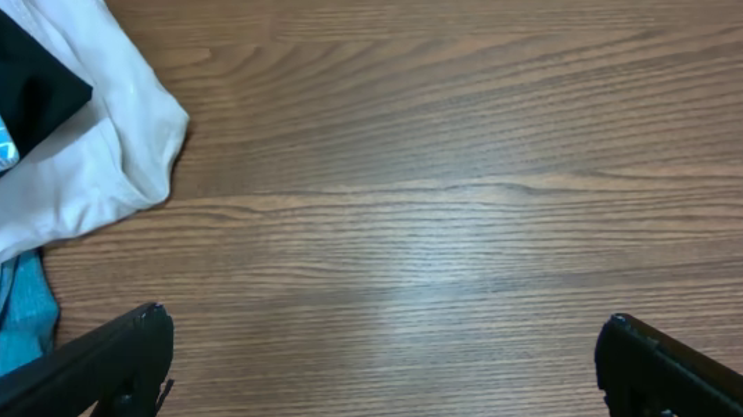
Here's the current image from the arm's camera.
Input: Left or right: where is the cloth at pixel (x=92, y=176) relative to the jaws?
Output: left
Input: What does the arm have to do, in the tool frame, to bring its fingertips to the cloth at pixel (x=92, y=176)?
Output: left 0.194 m; down 0.060 m; forward 0.189 m
